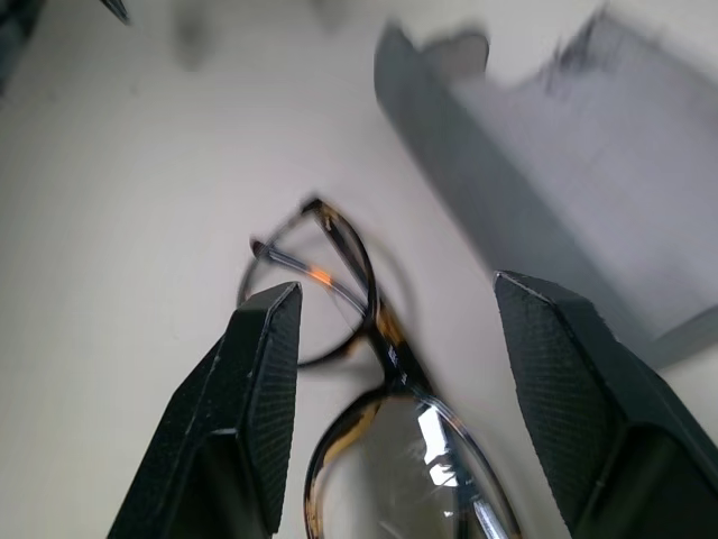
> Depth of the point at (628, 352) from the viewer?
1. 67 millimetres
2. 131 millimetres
1. 67 millimetres
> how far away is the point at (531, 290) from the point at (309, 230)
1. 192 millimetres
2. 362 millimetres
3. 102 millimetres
3. 102 millimetres
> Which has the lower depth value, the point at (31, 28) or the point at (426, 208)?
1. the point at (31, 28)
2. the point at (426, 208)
2. the point at (426, 208)
